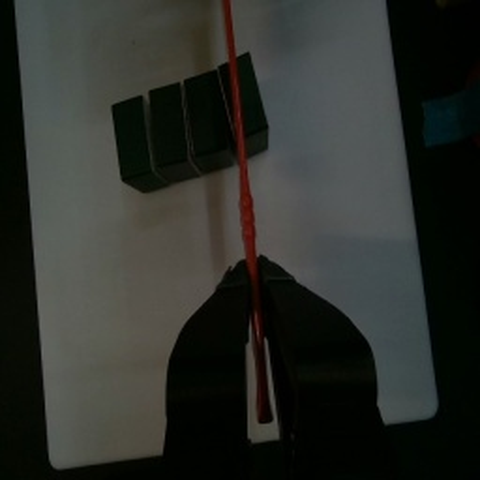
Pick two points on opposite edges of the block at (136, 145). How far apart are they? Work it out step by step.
True span ≈ 1.7 cm
Edges: (118, 151), (148, 142)
Span in pixels = √((148 − 118)² + (151 − 142)²) = 31 px
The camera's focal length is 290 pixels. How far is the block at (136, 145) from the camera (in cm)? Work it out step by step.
Distance from the camera = focal length × true span / span in pixels = 290 × 1.7 / 31 = 15.9 cm
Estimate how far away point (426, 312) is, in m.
0.18
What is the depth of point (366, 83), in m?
0.19
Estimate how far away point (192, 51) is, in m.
0.20
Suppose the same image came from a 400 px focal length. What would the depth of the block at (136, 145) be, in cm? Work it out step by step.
Distance from the camera = focal length × true span / span in pixels = 400 × 1.7 / 31 = 21.9 cm
